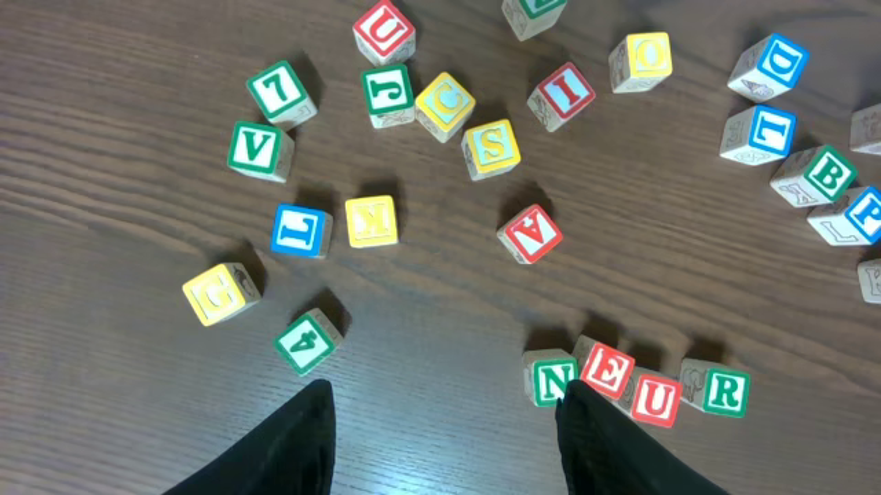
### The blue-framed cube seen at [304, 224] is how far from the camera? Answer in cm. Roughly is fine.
28

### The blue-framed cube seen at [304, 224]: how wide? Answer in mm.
34

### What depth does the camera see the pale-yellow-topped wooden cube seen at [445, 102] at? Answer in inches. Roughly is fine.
11

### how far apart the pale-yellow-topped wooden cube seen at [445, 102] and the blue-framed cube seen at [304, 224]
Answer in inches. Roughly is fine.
5

